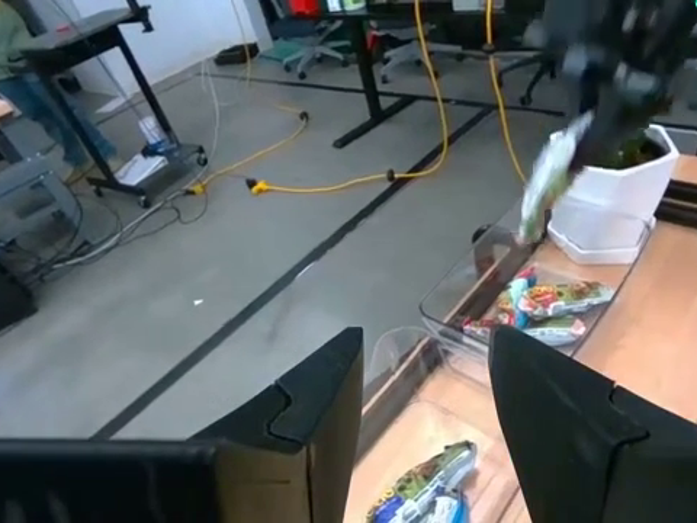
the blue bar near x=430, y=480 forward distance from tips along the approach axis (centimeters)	24
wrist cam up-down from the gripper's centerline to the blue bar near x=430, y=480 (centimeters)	down 27
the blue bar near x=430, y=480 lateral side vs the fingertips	right
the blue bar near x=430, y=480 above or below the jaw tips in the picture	below
